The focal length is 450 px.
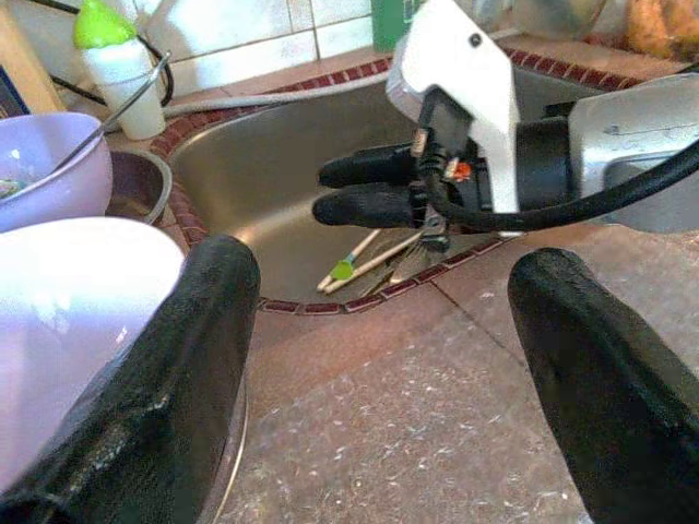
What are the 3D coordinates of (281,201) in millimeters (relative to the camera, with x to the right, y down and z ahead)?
(-84, -75, 524)

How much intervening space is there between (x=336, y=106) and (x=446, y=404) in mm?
410

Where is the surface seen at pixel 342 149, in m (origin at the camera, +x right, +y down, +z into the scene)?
(-0.011, -0.140, 0.533)

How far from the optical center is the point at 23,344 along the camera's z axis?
17.9 centimetres

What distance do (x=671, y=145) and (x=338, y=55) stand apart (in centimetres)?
49.0

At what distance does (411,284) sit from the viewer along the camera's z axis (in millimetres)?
228

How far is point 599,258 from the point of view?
22.4 cm

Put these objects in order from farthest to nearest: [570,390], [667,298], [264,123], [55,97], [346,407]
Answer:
1. [264,123]
2. [55,97]
3. [667,298]
4. [346,407]
5. [570,390]

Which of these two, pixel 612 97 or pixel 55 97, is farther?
pixel 55 97

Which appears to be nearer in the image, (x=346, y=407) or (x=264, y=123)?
(x=346, y=407)

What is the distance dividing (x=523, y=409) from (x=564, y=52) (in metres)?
0.47

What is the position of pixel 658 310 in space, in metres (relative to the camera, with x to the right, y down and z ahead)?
(0.138, 0.021, 0.195)

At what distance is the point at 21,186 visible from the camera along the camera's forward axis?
284 mm

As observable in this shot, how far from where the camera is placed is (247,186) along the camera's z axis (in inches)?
19.20

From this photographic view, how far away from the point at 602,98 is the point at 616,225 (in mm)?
88

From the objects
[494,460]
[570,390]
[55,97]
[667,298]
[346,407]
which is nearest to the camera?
[570,390]

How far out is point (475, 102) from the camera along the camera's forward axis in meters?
0.17

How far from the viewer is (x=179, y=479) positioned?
6.4 cm

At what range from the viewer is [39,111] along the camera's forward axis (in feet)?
1.04

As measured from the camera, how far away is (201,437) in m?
0.07

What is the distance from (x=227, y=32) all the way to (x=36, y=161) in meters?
0.29

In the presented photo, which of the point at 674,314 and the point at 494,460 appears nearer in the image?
the point at 494,460

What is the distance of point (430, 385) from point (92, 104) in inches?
18.07
